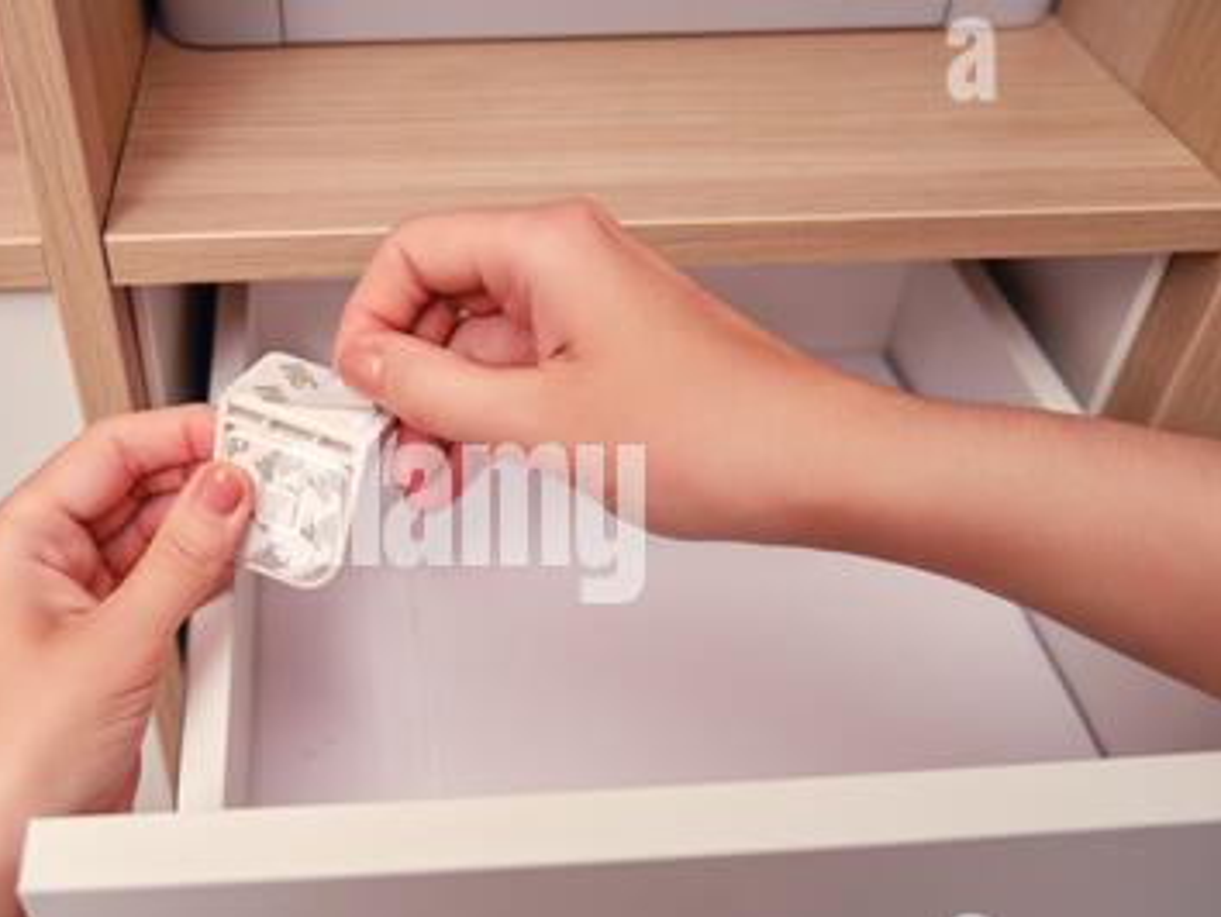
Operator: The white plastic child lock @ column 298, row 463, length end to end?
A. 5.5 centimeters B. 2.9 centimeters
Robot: A
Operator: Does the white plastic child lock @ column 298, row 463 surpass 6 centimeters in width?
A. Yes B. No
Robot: B
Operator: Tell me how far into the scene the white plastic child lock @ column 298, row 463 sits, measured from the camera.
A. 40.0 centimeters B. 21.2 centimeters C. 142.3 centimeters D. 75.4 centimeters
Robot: A
